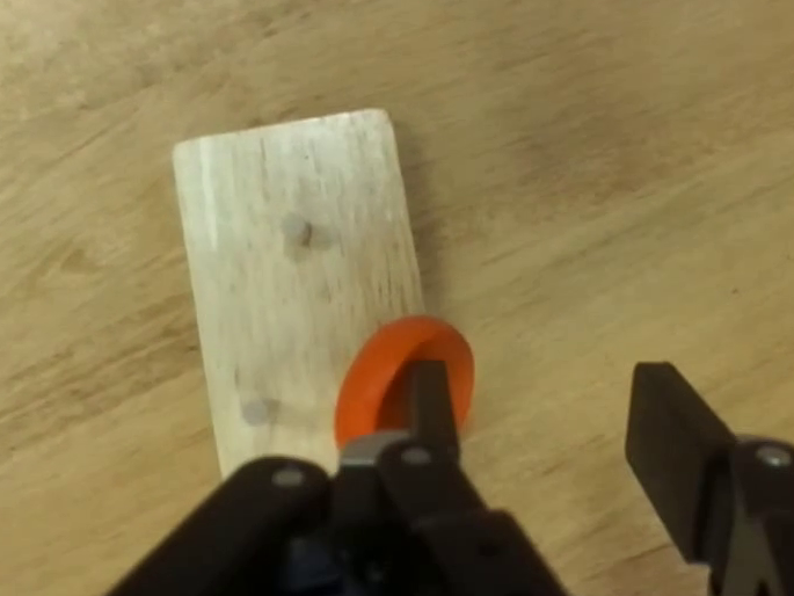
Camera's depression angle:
84°
